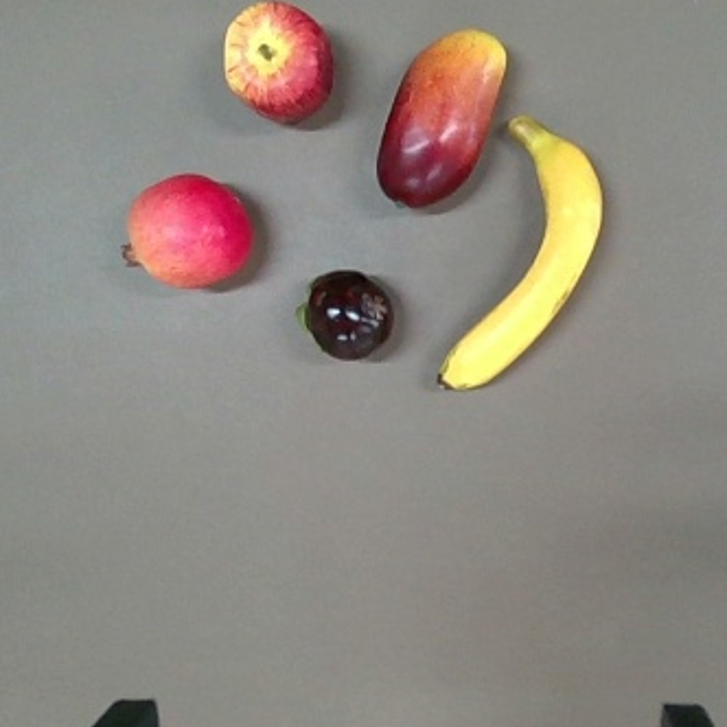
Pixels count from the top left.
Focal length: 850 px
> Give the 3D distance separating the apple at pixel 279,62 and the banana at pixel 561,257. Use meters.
Around 0.218m.
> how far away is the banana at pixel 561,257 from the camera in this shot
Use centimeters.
The camera is 56.2cm from the banana at pixel 561,257.
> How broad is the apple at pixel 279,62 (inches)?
Around 2.6in, I'd say.
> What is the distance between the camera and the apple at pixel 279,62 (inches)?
About 20.9in from the camera.
